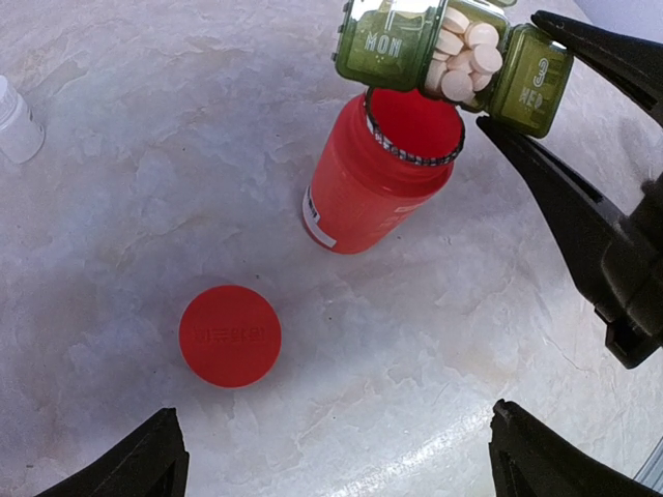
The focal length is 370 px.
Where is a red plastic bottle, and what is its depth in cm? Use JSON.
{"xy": [395, 144], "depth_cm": 12.3}
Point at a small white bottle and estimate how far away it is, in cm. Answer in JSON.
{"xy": [22, 135], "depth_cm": 16.1}
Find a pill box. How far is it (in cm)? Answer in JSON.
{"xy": [390, 40], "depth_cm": 10.4}
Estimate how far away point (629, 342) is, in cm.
8.7
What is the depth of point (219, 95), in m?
0.226
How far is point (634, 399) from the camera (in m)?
0.248
